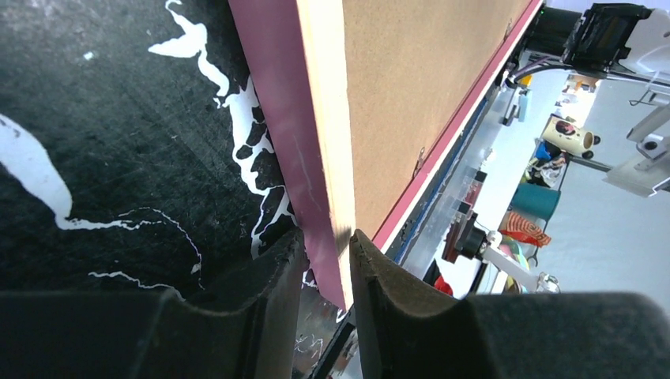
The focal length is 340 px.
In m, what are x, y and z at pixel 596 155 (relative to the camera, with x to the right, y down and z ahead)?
(1.898, -0.266, 2.388)

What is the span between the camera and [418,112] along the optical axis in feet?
0.656

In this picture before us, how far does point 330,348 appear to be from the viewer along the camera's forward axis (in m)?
0.327

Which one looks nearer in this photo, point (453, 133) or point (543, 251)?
point (453, 133)

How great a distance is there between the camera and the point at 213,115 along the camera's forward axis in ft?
0.278

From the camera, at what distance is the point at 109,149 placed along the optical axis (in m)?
0.066

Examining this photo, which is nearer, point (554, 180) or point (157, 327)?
point (157, 327)

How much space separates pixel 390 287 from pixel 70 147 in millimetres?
71

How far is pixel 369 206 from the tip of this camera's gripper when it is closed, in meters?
0.050

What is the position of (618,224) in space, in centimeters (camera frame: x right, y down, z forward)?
(195.6, 21.5, 227.8)

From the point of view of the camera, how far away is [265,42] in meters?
0.078

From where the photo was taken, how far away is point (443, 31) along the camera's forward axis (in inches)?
7.29

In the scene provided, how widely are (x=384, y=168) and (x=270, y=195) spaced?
0.085 metres

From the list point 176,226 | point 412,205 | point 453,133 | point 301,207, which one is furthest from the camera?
point 453,133

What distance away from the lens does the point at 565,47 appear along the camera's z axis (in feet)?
1.618

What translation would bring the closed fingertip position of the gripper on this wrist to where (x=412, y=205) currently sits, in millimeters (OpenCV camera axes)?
(62, -8, 95)

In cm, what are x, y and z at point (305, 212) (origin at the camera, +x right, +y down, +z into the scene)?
(-0.9, 0.7, 13.2)

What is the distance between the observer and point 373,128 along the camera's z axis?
0.502ft

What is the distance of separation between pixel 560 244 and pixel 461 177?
7.298ft

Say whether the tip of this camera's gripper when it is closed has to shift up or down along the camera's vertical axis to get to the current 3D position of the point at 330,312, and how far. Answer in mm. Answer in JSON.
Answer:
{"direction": "down", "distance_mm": 72}

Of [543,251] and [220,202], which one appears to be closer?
[220,202]

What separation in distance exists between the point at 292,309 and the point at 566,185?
113.16 inches

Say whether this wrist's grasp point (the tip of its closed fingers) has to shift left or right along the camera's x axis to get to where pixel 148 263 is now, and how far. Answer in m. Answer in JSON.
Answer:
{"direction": "left", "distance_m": 0.044}

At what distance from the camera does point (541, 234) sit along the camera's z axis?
2.284 metres

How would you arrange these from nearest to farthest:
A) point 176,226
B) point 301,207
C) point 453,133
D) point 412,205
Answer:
point 176,226 < point 301,207 < point 412,205 < point 453,133

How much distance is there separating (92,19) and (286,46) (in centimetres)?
3.6

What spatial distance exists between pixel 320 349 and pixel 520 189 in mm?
2616
